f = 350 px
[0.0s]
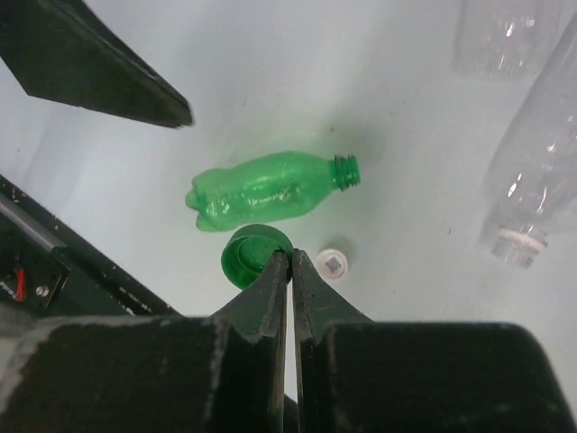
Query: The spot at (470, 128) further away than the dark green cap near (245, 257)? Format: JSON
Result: {"estimate": true}
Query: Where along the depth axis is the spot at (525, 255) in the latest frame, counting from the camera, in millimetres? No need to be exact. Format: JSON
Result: {"estimate_mm": 244}
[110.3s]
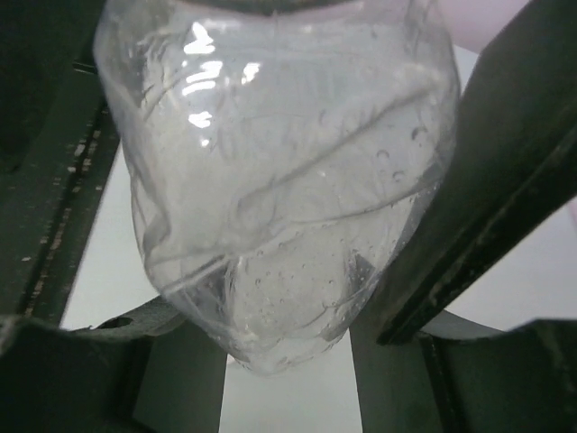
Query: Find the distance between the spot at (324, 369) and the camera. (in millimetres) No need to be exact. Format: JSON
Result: {"estimate_mm": 338}
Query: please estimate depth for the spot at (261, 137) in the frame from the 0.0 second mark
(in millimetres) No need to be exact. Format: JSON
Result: {"estimate_mm": 370}
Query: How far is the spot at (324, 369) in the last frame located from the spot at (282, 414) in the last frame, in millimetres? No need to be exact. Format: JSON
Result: {"estimate_mm": 56}
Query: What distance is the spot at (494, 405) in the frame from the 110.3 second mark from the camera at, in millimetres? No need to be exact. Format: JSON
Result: {"estimate_mm": 43}
